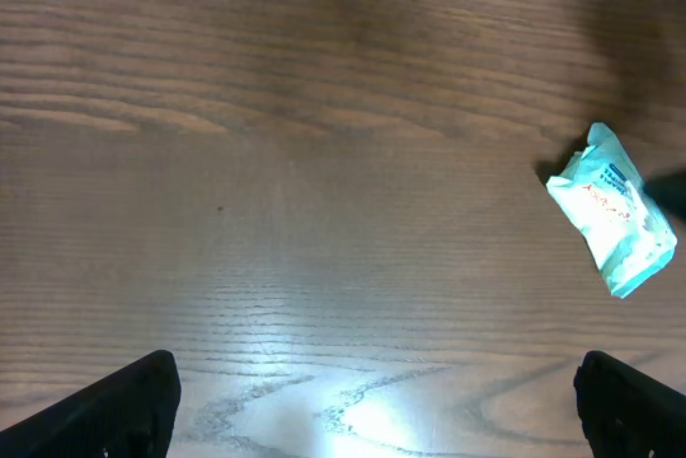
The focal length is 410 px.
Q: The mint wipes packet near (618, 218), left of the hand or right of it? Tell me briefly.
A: Right!
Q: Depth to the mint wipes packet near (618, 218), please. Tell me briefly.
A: 32 cm.
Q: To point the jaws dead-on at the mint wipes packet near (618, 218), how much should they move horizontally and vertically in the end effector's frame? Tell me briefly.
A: Move 19 cm right and 6 cm down.
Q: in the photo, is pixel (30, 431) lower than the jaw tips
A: Yes.
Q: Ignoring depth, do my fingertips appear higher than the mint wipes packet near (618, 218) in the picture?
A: No.
